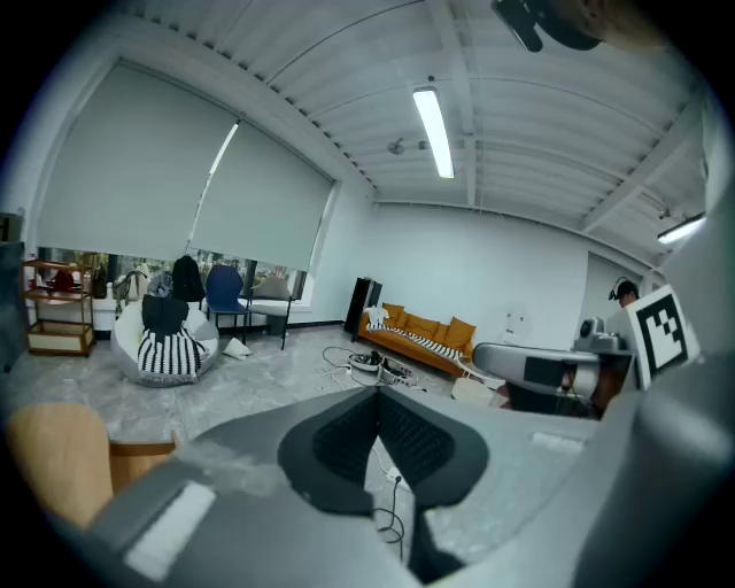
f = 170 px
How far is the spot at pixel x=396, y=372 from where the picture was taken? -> 189.0 centimeters.
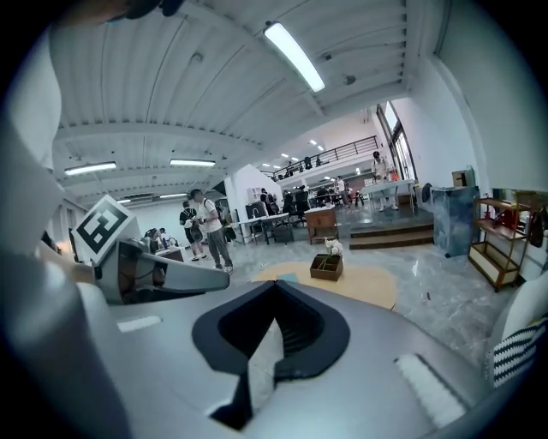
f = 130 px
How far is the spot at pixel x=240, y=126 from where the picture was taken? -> 245.5 centimeters.
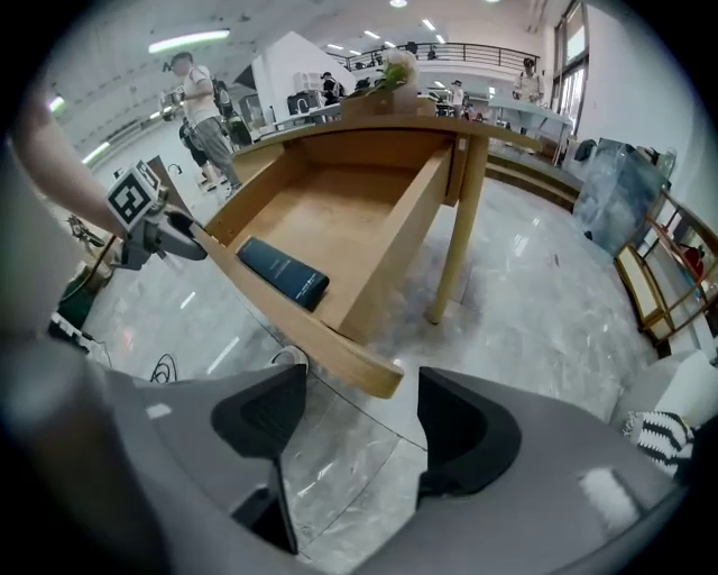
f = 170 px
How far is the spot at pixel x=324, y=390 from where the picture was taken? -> 36.5 centimeters.
